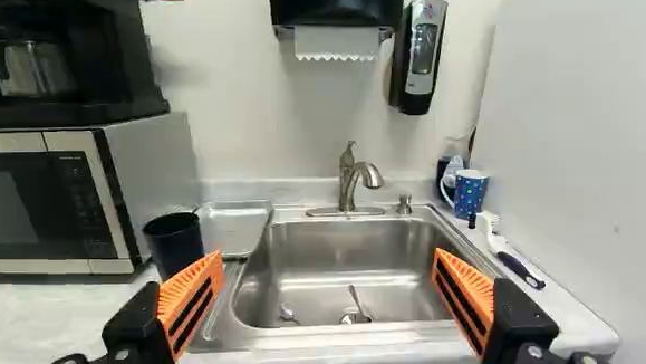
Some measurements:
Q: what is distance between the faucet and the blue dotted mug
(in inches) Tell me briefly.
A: About 14.3 in.
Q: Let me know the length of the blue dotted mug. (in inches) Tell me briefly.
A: Somewhere around 6.1 in.
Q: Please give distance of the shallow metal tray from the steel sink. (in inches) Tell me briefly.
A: Around 13.7 in.
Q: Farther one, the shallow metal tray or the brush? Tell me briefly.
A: The shallow metal tray, by depth.
